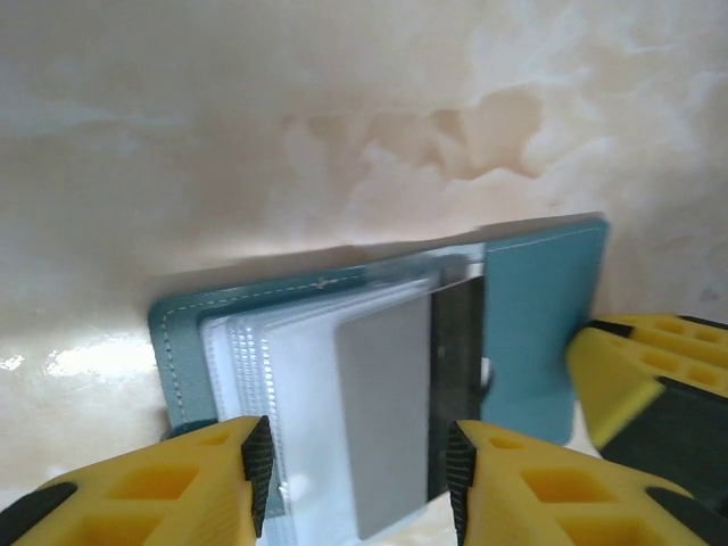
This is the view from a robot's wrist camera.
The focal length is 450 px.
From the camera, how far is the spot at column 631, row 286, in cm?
18.9 cm

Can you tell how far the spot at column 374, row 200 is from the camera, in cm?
12.8 cm

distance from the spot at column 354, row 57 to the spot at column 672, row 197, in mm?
147 mm

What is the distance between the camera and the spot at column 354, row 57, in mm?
112 mm

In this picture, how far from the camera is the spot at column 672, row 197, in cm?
17.9 cm

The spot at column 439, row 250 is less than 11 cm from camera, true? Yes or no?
No

